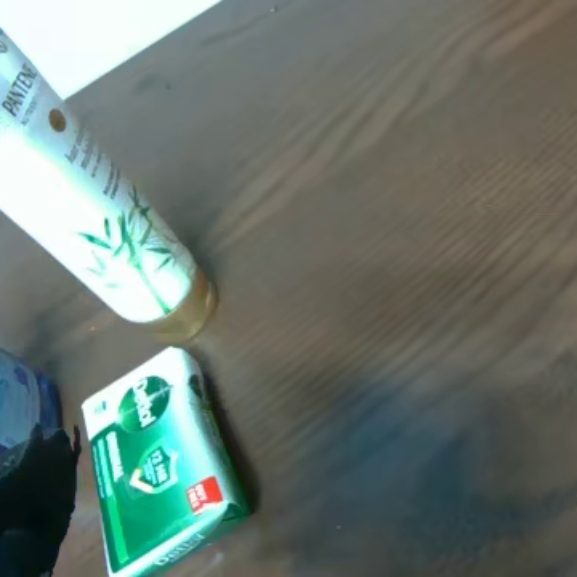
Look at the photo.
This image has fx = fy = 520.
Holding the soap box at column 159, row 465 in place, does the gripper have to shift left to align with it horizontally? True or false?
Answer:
True
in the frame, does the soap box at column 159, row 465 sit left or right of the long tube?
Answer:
Right
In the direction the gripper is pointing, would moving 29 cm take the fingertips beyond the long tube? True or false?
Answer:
True
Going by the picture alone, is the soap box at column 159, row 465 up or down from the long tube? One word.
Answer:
Down
